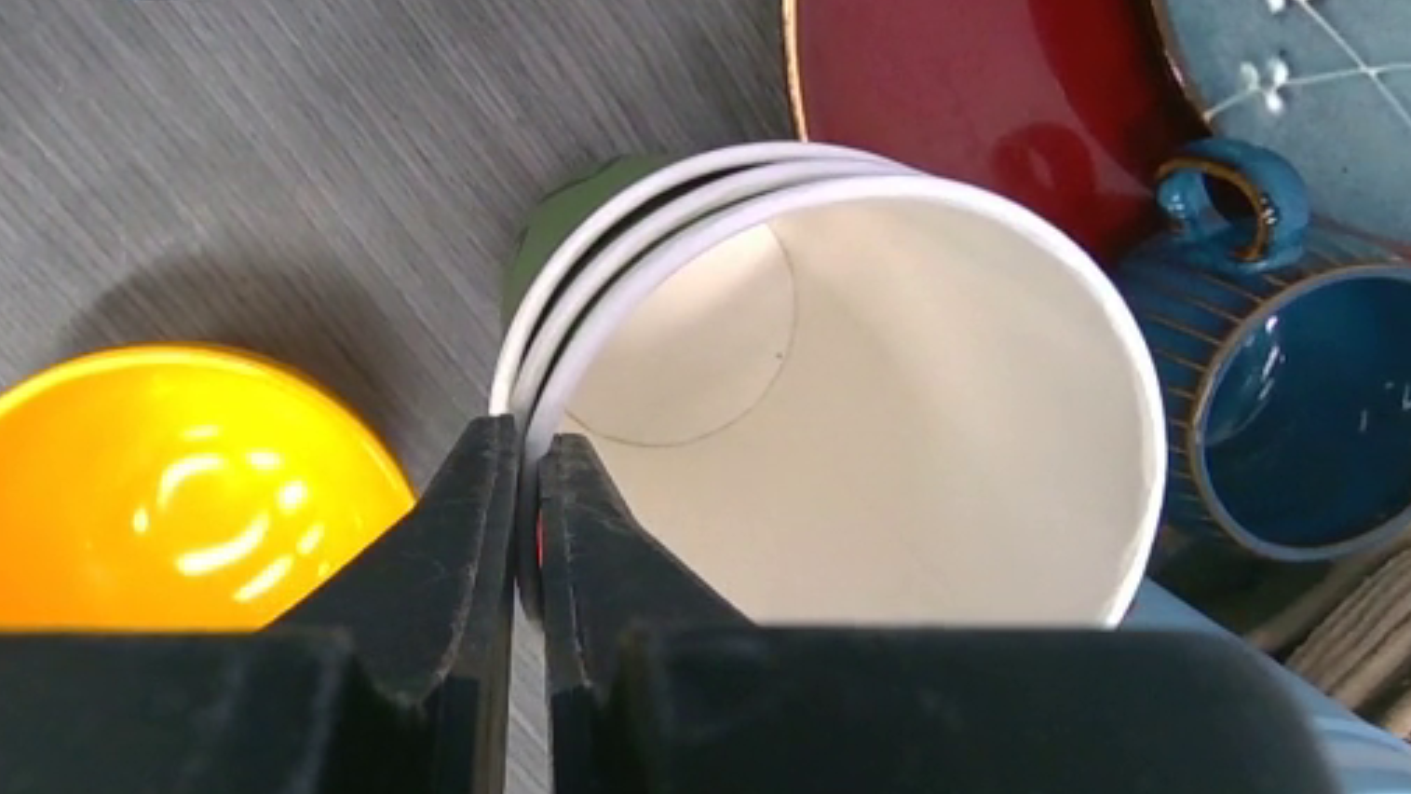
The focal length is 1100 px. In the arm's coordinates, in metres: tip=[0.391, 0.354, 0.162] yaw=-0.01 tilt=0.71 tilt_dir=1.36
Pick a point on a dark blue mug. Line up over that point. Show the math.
Dark blue mug: at (1264, 376)
Spot straight below the gripper: (445, 290)
Error right in the picture ≈ 0.231 m
Error up in the picture ≈ -0.026 m
Picture right, in the arm's axes = (cos(yaw), sin(yaw)) = (cos(-0.01), sin(-0.01)) = (1.000, -0.010)
Picture up, in the arm's axes = (-sin(yaw), cos(yaw)) = (0.010, 1.000)
Move = error right * picture right + error up * picture up = 0.231 * (1.000, -0.010) + (-0.026) * (0.010, 1.000) = (0.231, -0.028) m
Goal = tip + move = (0.391, 0.354) + (0.231, -0.028) = (0.622, 0.326) m
Distance to move = sqrt(0.231^2 + (-0.028)^2) = 0.233 m
Lined up to begin with (within 0.02 m)? 0.233 >= 0.02, so no
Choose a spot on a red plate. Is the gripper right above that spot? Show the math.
Red plate: at (968, 18)
Spot straight below the gripper: (445, 290)
Error right in the picture ≈ 0.136 m
Error up in the picture ≈ 0.071 m
Picture right, in the arm's axes = (cos(yaw), sin(yaw)) = (cos(-0.01), sin(-0.01)) = (1.000, -0.010)
Picture up, in the arm's axes = (-sin(yaw), cos(yaw)) = (0.010, 1.000)
Move = error right * picture right + error up * picture up = 0.136 * (1.000, -0.010) + 0.071 * (0.010, 1.000) = (0.137, 0.070) m
Goal = tip + move = (0.391, 0.354) + (0.137, 0.070) = (0.528, 0.424) m
Distance to move = sqrt(0.137^2 + 0.070^2) = 0.154 m
Lined up (within 0.02 m)? 0.154 >= 0.02, so no
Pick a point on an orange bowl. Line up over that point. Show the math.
Orange bowl: at (141, 487)
Spot straight below the gripper: (445, 290)
Error right in the picture ≈ -0.076 m
Error up in the picture ≈ -0.044 m
Picture right, in the arm's axes = (cos(yaw), sin(yaw)) = (cos(-0.01), sin(-0.01)) = (1.000, -0.010)
Picture up, in the arm's axes = (-sin(yaw), cos(yaw)) = (0.010, 1.000)
Move = error right * picture right + error up * picture up = -0.076 * (1.000, -0.010) + (-0.044) * (0.010, 1.000) = (-0.076, -0.043) m
Goal = tip + move = (0.391, 0.354) + (-0.076, -0.043) = (0.315, 0.311) m
Distance to move = sqrt((-0.076)^2 + (-0.043)^2) = 0.087 m
Lined up to begin with (within 0.02 m)? 0.087 >= 0.02, so no
